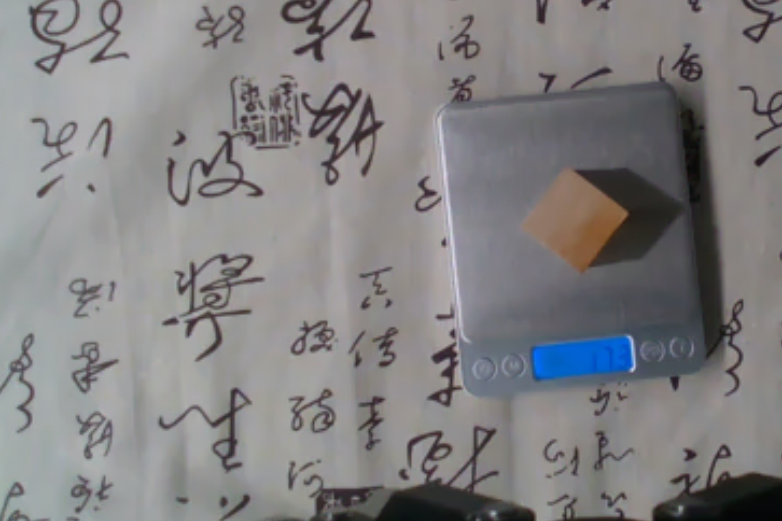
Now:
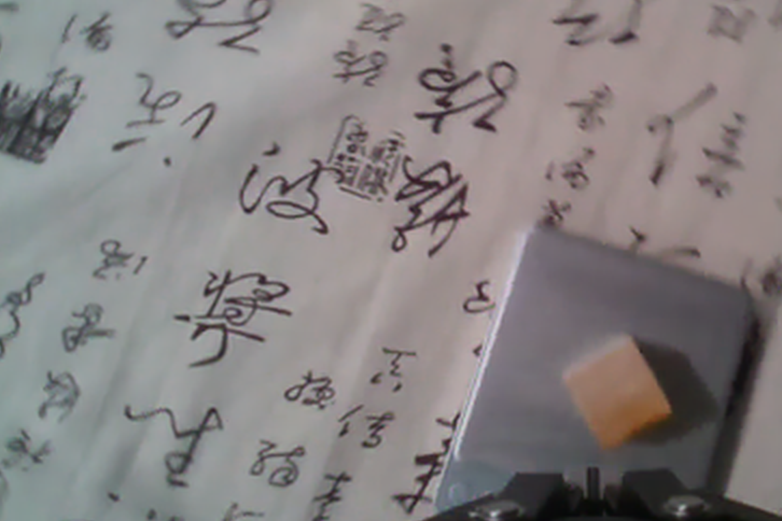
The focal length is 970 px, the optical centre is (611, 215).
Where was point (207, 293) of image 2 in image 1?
[182, 291]
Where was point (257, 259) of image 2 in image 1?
[212, 242]
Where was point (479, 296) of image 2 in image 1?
[425, 192]
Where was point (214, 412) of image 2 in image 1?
[236, 391]
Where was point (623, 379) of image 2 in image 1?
[575, 205]
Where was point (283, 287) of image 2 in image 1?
[246, 258]
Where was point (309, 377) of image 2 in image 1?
[306, 327]
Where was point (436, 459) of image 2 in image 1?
[451, 351]
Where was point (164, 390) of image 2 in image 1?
[184, 391]
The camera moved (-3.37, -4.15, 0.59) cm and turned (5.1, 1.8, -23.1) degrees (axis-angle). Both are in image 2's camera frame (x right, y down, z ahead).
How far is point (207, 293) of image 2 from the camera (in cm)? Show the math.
Same point in image 1: (182, 291)
Lens distortion: small
Without the rotation = (182, 291) rotated by (-5.1, -1.8, 23.1) degrees = (132, 193)
Shift in y = 193 - 293 = -100 px
Pixels from centre = 193 - 215 = -22 px
Depth = (focal length * move down - pixels from centre * move ahead) / shift = (970 * (-4.15) - (-22) * 0.59) / (-100) = (-4025.5 - (-12.98)) / (-100) = -4012.52 / (-100) = 40.1 cm
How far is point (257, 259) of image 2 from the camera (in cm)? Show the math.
Same point in image 1: (212, 242)
Lens distortion: small
Without the rotation = (212, 242) rotated by (-5.1, -1.8, 23.1) degrees = (182, 160)
Shift in y = 160 - 259 = -99 px
Pixels from centre = 160 - 215 = -55 px
Depth = (focal length * move down - pixels from centre * move ahead) / shift = (970 * (-4.15) - (-55) * 0.59) / (-99) = (-4025.5 - (-32.45)) / (-99) = -3993.05 / (-99) = 40.3 cm
